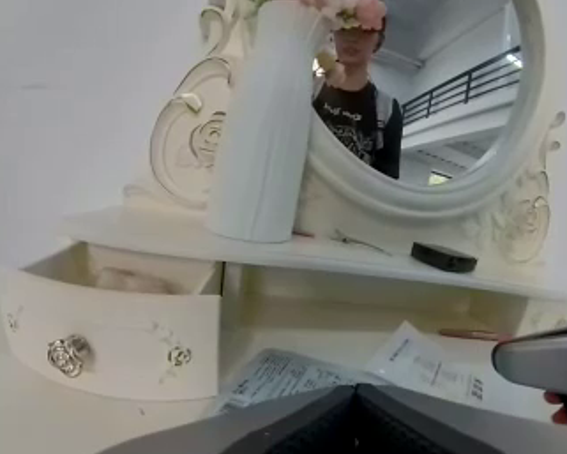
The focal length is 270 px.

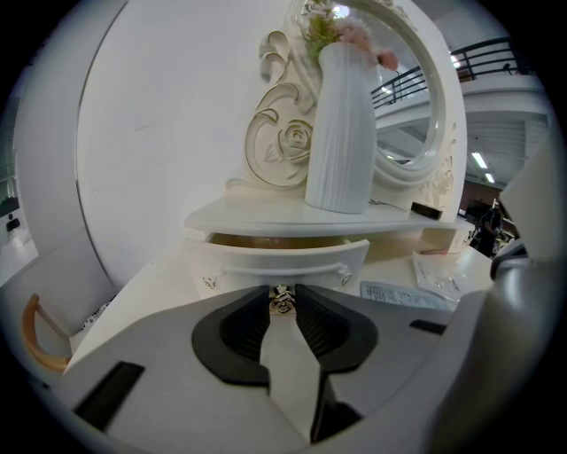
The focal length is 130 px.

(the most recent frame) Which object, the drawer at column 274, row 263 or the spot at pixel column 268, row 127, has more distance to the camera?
the spot at pixel column 268, row 127
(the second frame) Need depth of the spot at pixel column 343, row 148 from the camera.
0.130 metres
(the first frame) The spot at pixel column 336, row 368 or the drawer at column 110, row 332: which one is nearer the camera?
the drawer at column 110, row 332
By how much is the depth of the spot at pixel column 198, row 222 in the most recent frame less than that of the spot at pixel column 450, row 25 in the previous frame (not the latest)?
3.428 metres
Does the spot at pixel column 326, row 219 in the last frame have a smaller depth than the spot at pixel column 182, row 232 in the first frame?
yes
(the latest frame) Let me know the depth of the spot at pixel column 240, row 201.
0.180 metres
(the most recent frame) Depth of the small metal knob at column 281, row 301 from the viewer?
0.101 metres
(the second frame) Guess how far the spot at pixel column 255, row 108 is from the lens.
0.174 metres
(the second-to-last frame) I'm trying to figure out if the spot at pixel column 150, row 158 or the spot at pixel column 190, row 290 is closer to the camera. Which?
the spot at pixel column 190, row 290
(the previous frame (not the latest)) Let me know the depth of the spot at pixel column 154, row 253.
0.225 metres
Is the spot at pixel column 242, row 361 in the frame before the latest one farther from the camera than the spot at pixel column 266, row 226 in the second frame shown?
yes
